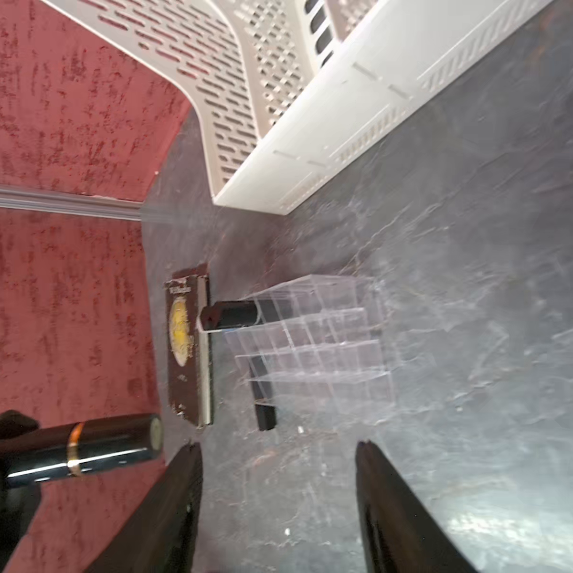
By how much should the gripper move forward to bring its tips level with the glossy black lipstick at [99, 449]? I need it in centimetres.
2.4
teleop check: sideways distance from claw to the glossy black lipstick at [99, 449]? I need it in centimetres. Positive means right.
-7.1
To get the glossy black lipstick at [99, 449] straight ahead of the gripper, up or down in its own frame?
down
